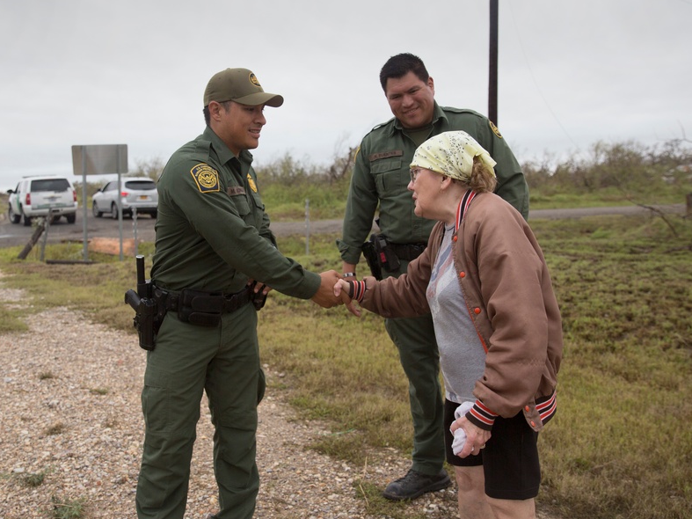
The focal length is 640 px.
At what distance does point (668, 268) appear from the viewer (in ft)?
30.3

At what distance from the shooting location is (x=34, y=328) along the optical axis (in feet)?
24.4

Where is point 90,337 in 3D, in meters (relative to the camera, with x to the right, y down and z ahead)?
(-2.87, 0.87, 7.07)

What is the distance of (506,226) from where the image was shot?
216cm

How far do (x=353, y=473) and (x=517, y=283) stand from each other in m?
2.19

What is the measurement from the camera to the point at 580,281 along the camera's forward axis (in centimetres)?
843

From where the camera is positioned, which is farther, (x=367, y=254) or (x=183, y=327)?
(x=367, y=254)

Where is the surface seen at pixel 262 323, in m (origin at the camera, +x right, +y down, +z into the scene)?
(-1.00, 0.76, 7.63)

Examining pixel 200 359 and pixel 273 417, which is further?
pixel 273 417

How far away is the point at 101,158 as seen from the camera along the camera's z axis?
557 inches

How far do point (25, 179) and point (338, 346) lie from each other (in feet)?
67.0

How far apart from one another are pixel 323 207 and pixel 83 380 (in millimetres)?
18457

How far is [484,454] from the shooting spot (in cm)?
224

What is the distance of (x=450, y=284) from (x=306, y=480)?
1.95m

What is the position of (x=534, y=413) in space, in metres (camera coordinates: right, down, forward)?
(0.62, 0.51, 2.16)

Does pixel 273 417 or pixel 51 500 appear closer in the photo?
pixel 51 500

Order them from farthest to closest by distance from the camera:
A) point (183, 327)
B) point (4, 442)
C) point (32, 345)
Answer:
point (32, 345) > point (4, 442) > point (183, 327)

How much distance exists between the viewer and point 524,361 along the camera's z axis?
6.64 ft

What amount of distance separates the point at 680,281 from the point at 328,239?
737cm

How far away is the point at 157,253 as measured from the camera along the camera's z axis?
2.88m

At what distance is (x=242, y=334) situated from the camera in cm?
293

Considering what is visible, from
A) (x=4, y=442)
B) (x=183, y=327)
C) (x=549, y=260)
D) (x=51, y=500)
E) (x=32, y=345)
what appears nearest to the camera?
(x=183, y=327)

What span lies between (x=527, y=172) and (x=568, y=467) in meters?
27.5
